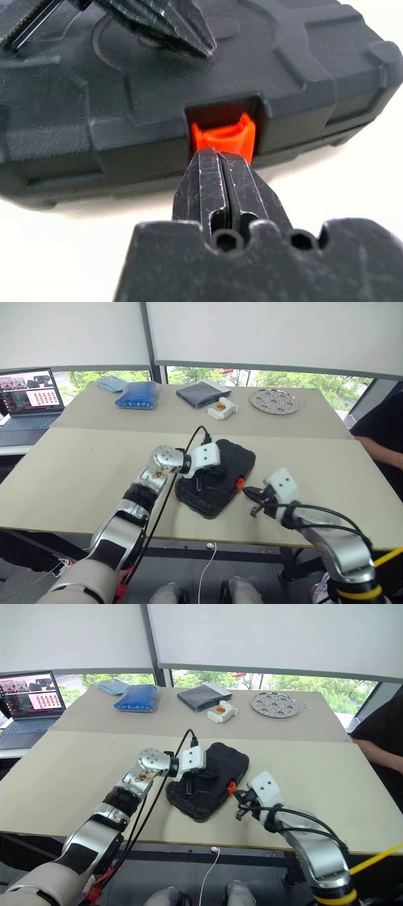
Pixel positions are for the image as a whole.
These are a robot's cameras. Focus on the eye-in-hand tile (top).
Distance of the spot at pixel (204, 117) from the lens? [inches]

4.5 in

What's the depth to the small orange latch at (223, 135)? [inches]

4.6 in

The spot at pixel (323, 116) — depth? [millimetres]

121 mm

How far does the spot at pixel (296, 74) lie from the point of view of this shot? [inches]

4.7 in

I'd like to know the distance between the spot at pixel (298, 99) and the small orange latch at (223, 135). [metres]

0.038 m

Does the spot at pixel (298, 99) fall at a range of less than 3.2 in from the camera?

no

